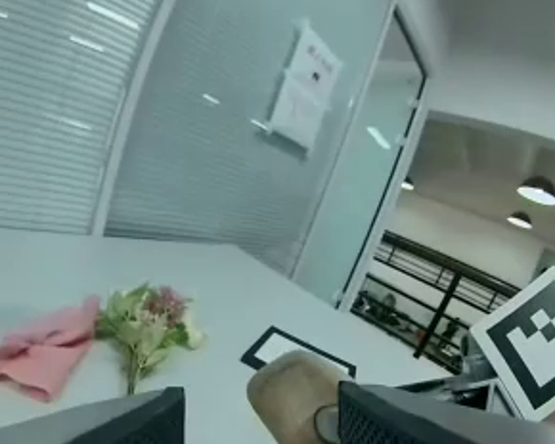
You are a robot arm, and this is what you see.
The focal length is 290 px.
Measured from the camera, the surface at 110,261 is 637 millimetres away.
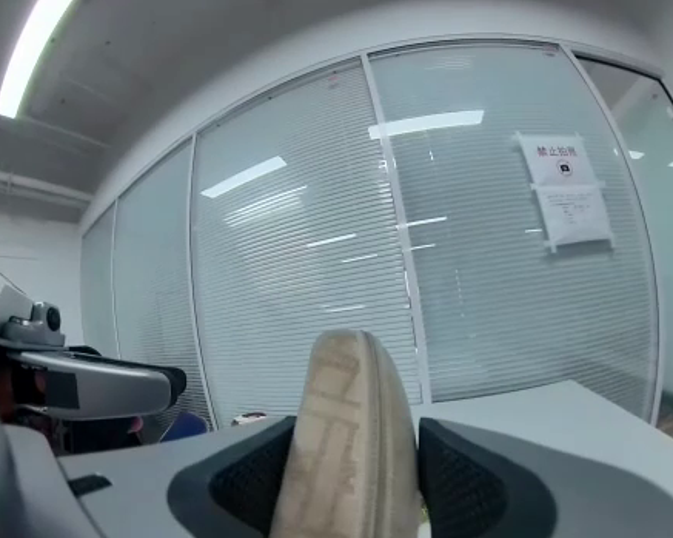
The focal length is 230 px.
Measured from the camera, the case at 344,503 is 52 millimetres away.
